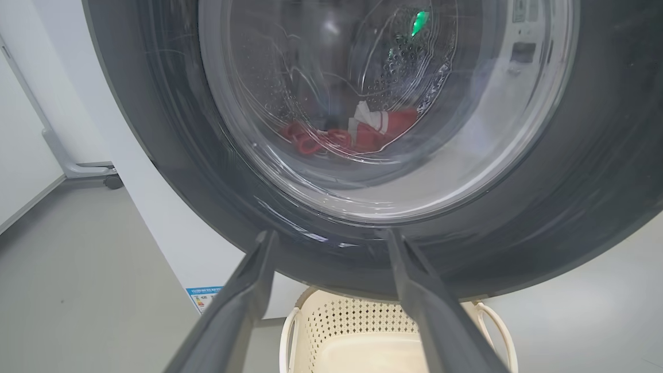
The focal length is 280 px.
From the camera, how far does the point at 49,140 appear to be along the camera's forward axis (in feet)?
2.683

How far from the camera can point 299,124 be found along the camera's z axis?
36.9 cm

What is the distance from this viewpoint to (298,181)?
0.337 m

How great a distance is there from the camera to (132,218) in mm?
773

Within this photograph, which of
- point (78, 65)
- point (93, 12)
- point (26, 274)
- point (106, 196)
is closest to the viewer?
point (93, 12)

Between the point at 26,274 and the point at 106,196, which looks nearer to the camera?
the point at 26,274

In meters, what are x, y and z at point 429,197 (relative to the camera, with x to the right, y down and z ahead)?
(0.122, 0.015, 0.355)

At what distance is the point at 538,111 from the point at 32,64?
114.9cm

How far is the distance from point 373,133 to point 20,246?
0.961 metres

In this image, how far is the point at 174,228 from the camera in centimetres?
34.8

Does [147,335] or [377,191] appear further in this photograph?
[147,335]

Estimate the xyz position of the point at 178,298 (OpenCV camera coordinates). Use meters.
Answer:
(-0.307, 0.225, 0.555)

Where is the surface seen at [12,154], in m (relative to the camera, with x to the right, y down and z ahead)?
(-0.883, -0.089, 0.726)

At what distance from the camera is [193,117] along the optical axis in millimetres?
268

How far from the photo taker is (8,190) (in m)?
0.722

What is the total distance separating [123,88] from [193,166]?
0.087 m

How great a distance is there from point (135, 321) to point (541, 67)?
0.733 metres

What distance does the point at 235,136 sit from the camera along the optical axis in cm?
30.5

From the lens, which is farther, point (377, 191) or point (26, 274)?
point (26, 274)

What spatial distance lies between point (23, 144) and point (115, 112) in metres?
0.835

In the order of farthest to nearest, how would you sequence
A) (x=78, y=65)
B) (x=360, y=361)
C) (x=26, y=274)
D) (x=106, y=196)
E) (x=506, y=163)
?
(x=106, y=196), (x=26, y=274), (x=360, y=361), (x=506, y=163), (x=78, y=65)

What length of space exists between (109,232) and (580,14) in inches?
38.97

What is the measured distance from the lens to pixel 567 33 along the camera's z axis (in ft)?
0.864
